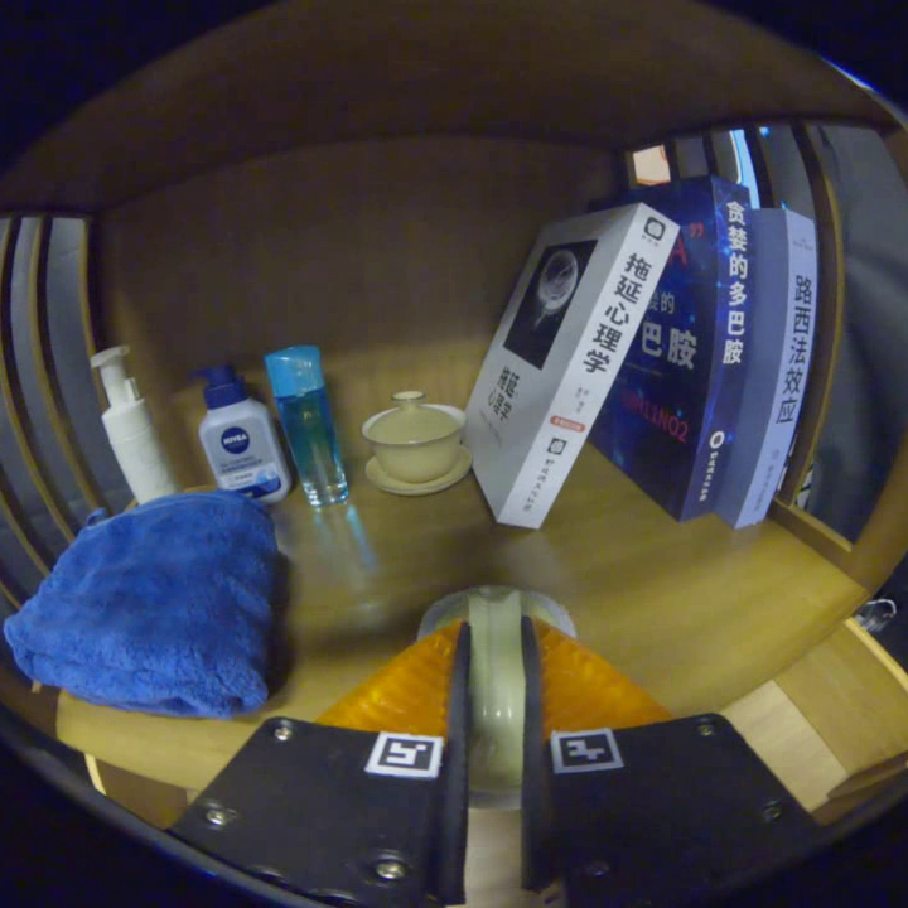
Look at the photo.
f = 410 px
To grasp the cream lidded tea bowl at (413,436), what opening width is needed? 2.8 inches
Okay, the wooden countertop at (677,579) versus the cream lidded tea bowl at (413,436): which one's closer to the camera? the wooden countertop
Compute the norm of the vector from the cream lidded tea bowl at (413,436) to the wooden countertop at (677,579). 8.1 inches
